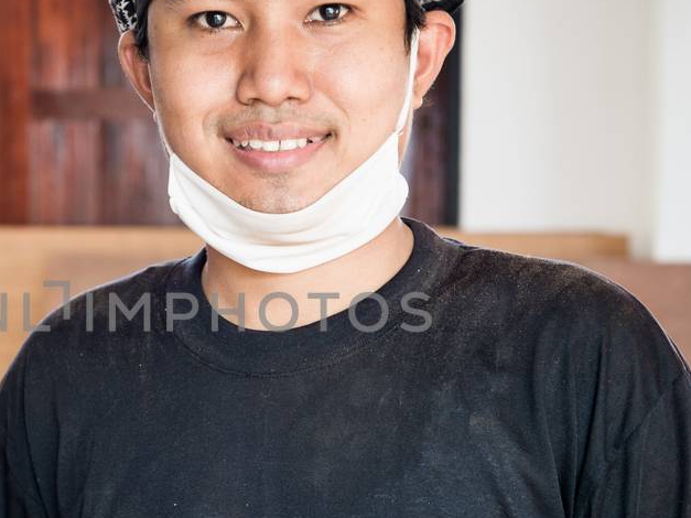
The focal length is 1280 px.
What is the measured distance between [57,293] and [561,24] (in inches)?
69.1

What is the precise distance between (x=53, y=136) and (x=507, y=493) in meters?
3.19

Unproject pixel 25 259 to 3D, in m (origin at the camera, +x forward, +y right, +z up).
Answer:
(3.81, -0.97, 0.00)

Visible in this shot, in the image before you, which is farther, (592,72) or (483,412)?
(592,72)

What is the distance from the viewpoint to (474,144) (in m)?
4.12

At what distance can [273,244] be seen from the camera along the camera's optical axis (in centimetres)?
117

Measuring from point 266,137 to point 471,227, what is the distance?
3023mm

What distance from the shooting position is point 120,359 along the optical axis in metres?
1.17

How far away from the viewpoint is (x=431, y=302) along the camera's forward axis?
1153 millimetres

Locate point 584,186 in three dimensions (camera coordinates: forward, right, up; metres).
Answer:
(4.14, 0.73, 0.22)

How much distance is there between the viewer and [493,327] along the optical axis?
1125 millimetres

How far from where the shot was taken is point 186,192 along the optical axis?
46.6 inches

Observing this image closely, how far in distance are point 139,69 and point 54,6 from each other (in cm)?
289

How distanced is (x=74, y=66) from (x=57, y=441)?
3.02 m

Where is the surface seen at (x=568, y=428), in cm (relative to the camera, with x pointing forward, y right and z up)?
(108, 18, -14)

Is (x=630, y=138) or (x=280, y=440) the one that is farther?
(x=630, y=138)

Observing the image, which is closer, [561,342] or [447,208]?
[561,342]

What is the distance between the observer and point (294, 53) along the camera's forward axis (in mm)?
1130

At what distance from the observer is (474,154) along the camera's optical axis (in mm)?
4124

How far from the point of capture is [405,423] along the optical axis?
3.60ft

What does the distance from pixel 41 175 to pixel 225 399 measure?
120 inches
